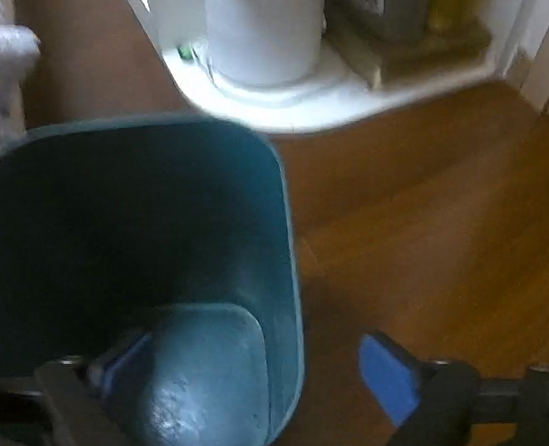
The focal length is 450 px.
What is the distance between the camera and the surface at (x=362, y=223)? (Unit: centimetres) 53.6 cm
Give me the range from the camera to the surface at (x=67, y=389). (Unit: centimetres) 7.6 cm
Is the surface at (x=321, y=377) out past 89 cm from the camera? nope
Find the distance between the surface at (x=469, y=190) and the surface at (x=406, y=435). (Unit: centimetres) 55.6 cm
